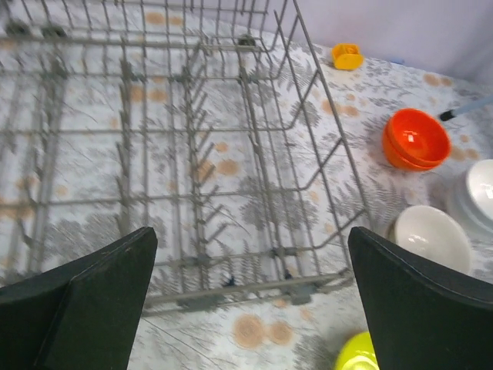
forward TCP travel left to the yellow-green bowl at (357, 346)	1 inch
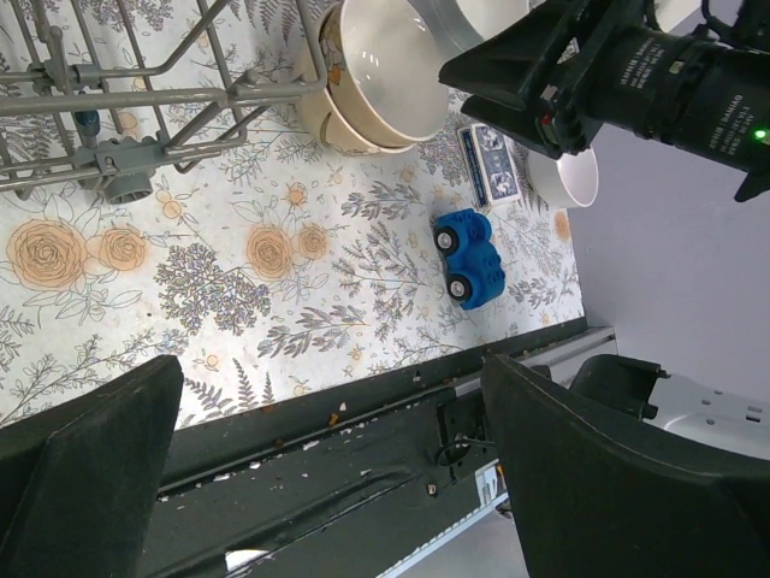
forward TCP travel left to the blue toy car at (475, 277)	10 inches
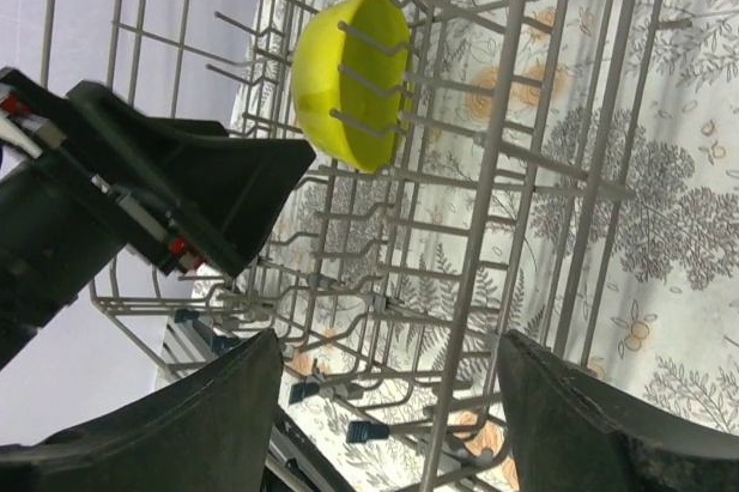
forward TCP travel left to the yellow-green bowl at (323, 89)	8 inches
